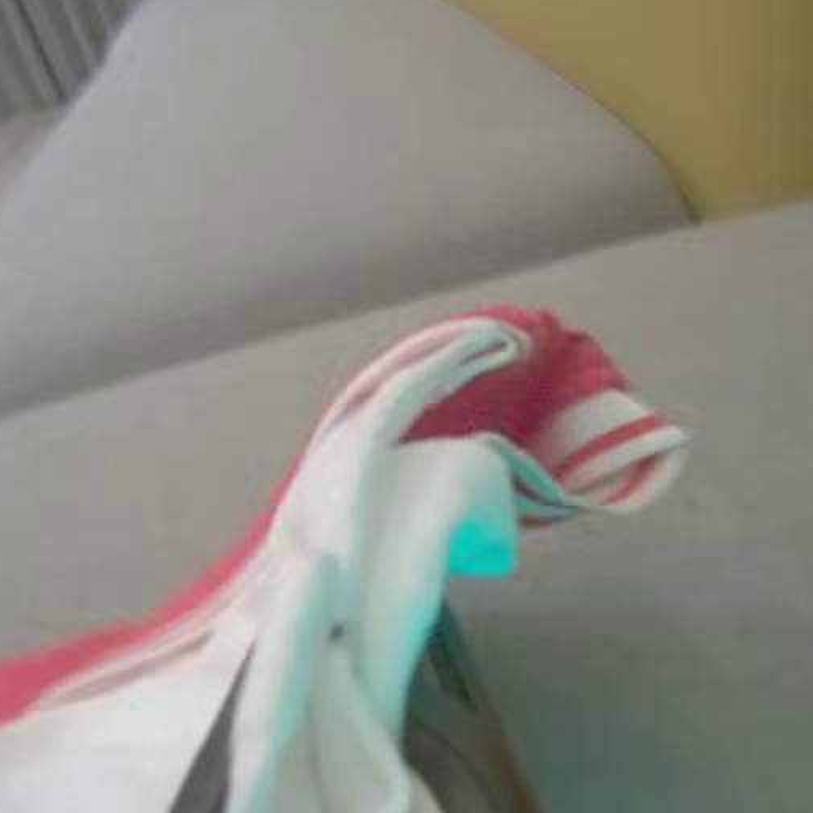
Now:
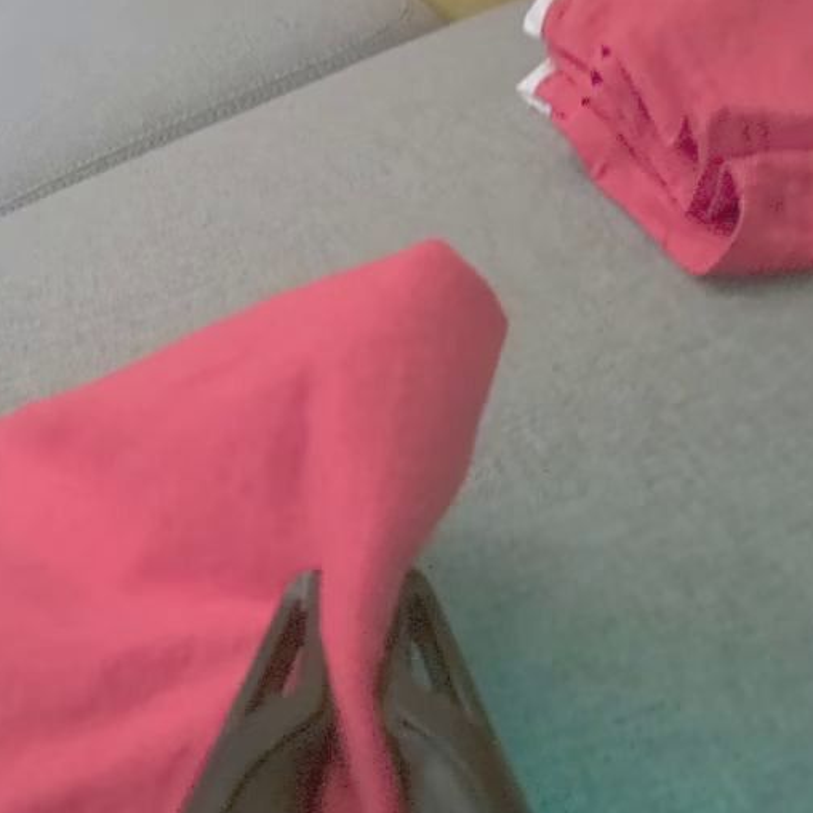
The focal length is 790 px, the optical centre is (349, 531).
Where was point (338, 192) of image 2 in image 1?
[624, 524]
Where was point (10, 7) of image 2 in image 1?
[196, 78]
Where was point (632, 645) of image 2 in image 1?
out of view
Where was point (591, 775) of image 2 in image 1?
out of view
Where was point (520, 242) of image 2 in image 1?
out of view
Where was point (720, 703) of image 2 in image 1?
out of view
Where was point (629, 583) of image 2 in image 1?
out of view
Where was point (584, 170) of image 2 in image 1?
out of view
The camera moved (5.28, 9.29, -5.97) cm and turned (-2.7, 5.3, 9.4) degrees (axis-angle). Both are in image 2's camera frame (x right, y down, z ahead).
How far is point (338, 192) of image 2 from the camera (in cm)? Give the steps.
Same point in image 1: (624, 524)
Lens distortion: small
With the camera's turn undone = (624, 524) rotated by (2.7, -5.3, -9.4) degrees = (538, 450)
Parallax in y = 450 - 192 = 258 px
Pixels from centre = 450 - 531 = -81 px
Depth = (focal length · move down - pixels from centre · move ahead) / parallax = (790 · 9.29 - (-81) · (-5.97)) / 258 = (7339.1 - 483.57) / 258 = 6855.53 / 258 = 26.6 cm
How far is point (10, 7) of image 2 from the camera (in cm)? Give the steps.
Same point in image 1: (196, 78)
Lens distortion: too large to triangulate
Depth ≈ 85.3 cm
